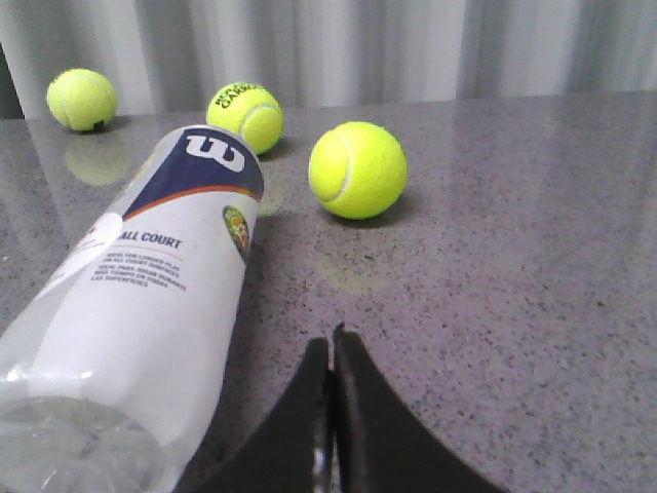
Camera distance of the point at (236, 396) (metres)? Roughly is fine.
0.21 metres
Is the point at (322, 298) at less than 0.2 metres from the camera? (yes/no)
No
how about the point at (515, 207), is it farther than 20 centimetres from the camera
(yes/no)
Yes
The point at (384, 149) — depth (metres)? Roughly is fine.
0.32 metres
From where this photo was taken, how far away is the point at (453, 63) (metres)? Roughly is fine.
0.59 metres
